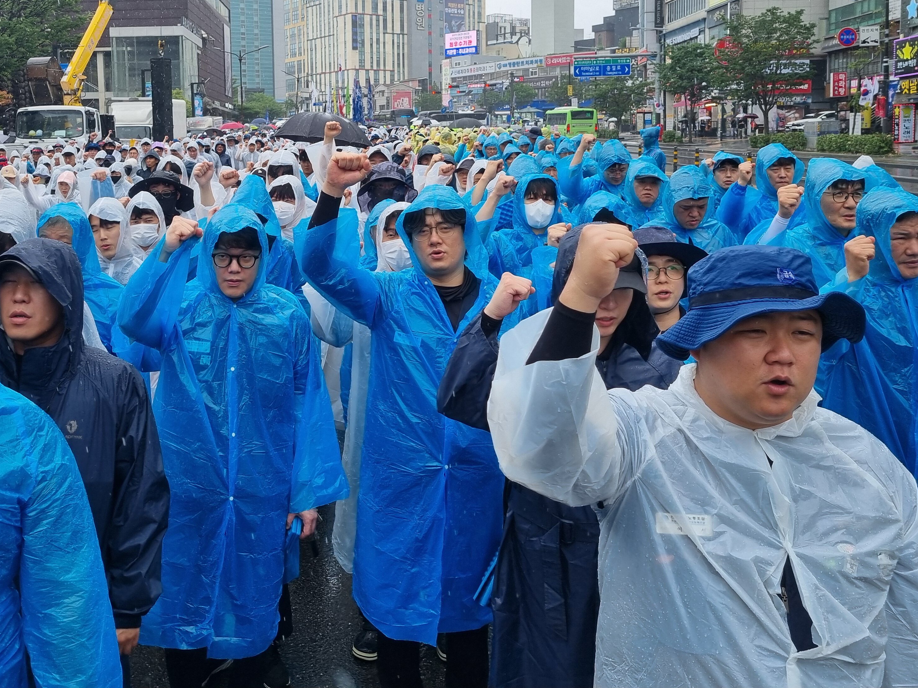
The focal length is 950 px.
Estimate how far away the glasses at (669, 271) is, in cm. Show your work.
Endpoints: (647, 271), (684, 273)
Real size ≈ 11.8 cm
Size in the image = sqrt((684 - 647)^2 + (273 - 271)^2) = 37 px
Depth = focal length * real size / size in the image = 950 * 11.8 / 37 = 303.0 cm
